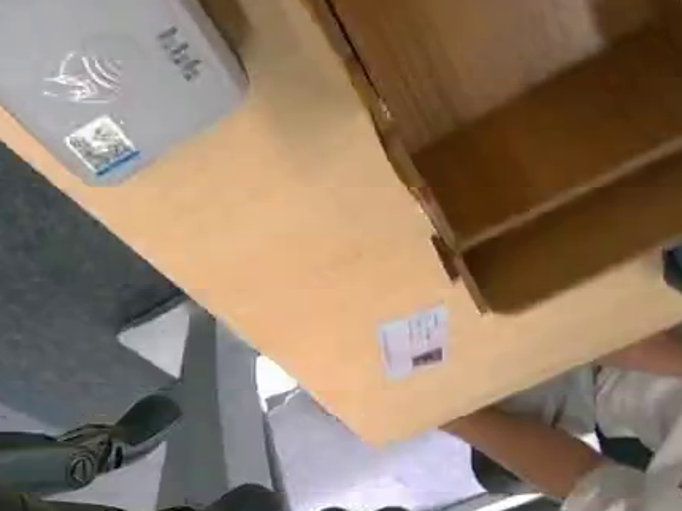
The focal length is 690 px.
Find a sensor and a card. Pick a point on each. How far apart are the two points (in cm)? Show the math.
Sensor: pixel (84, 62), depth ≈ 25.6 cm
Card: pixel (414, 341), depth ≈ 54.4 cm
Gap in the image plane ≈ 21.9 cm
Depth gap = 54.4 − 25.6 = 28.8 cm
Straight-line distance = √(gap in the image plane² + depth gap²) = √(21.9² + 28.8²) = 36.2 cm
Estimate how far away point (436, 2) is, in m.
0.236
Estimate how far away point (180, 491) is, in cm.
138.2
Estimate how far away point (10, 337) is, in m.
1.511
